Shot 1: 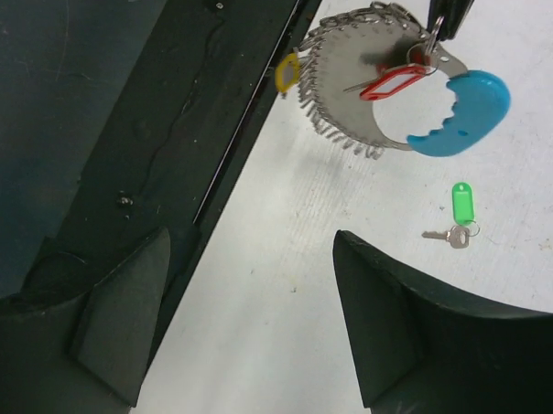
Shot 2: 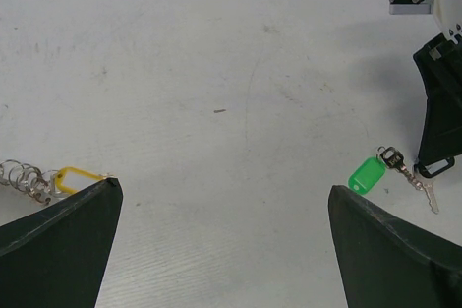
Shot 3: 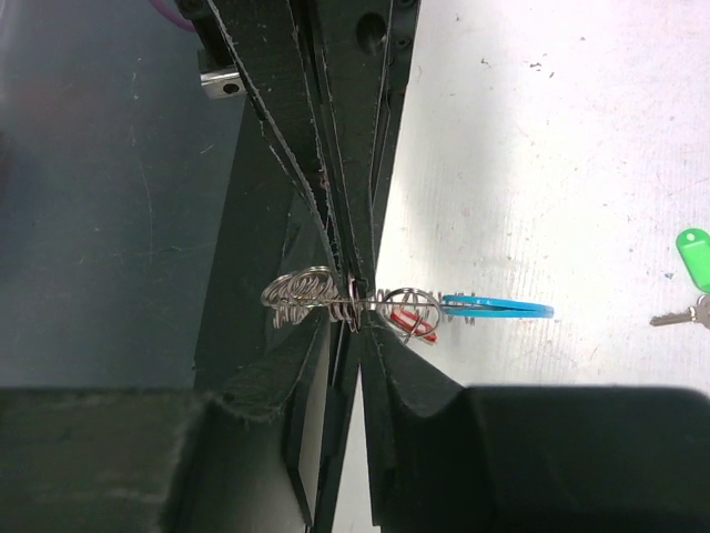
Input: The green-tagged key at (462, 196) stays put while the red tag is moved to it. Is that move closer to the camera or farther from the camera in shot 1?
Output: farther
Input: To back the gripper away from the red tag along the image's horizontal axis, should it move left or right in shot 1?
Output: left
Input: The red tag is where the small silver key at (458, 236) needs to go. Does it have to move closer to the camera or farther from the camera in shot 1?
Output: closer
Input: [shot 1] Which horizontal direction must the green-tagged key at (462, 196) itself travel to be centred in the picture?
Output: left
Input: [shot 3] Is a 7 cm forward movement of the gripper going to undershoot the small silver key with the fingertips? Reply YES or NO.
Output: YES
